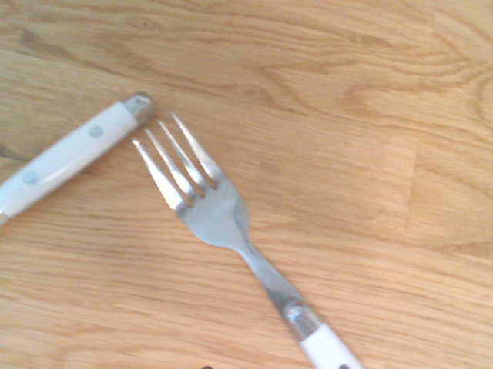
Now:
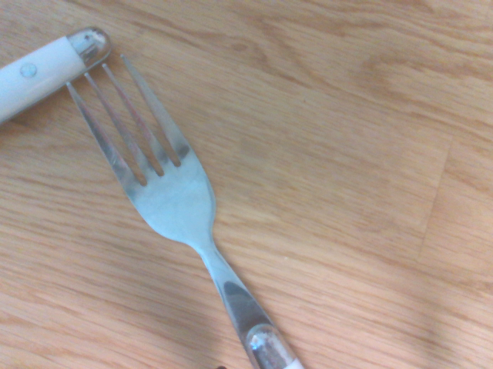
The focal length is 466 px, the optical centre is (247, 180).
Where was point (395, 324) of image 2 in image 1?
[394, 286]
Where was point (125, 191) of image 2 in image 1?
[177, 214]
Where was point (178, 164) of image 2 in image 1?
[215, 188]
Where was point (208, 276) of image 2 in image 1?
[248, 271]
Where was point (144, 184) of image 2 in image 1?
[190, 206]
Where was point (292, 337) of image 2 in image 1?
[318, 308]
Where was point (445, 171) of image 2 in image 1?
[416, 165]
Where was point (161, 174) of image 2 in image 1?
[203, 197]
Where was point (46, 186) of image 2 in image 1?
[116, 218]
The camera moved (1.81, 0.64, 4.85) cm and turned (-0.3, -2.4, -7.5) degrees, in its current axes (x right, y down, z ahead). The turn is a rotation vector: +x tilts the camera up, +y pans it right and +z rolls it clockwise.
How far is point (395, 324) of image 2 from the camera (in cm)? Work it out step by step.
Match in image 1: (394, 286)
Lens distortion: small
Corrected for the turn = (394, 286) rotated by (0.3, 2.4, 7.5) degrees = (400, 305)
Parallax in y = 305 − 324 = -19 px
Pixels from centre = 305 − 180 = 125 px
Depth = (focal length × move down − pixels from centre × move ahead) ÷ parallax = (466 × 0.64 − 125 × 4.85) ÷ (-19) = (298.24 − 606.25) ÷ (-19) = -308.01 ÷ (-19) = 16.2 cm
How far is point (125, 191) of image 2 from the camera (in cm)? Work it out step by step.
Match in image 1: (177, 214)
Lens distortion: small
Corrected for the turn = (177, 214) rotated by (0.3, 2.4, 7.5) degrees = (193, 203)
Parallax in x = 193 − 125 = 68 px
Pixels from centre = 193 − 247 = -54 px
Depth = (focal length × move right − pixels from centre × move ahead) ÷ parallax = (466 × 1.81 − (-54) × 4.85) ÷ 68 = (843.46 − (-261.9)) ÷ 68 = 1105.36 ÷ 68 = 16.3 cm
